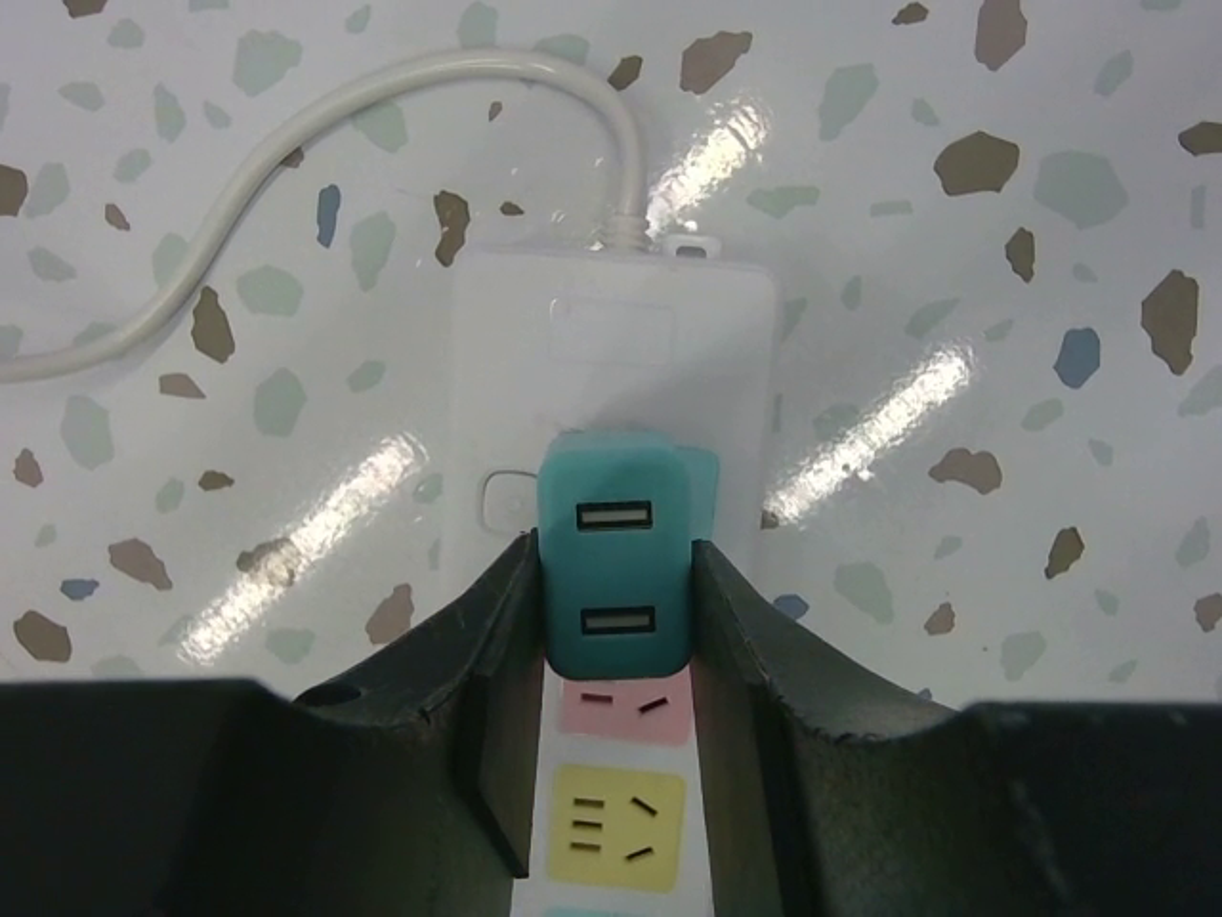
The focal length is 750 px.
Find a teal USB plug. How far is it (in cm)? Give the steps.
Position in the image: (625, 497)
Opposite edges: (541, 555), (690, 555)
Span in the image = 690 − 541 = 149 px
True span ≈ 2.6 cm
Depth = focal length × true span ÷ span in the image = 750 × 2.6 ÷ 149 = 13.1 cm
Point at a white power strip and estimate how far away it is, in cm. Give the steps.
Position in the image: (569, 339)
Opposite edges: (451, 413), (766, 429)
Span in the image = √((766 − 451)² + (429 − 413)²) = 315 px
True span ≈ 7.5 cm
Depth = focal length × true span ÷ span in the image = 750 × 7.5 ÷ 315 = 17.9 cm
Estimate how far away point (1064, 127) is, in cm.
19.0
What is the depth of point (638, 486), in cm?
12.8
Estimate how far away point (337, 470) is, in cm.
21.3
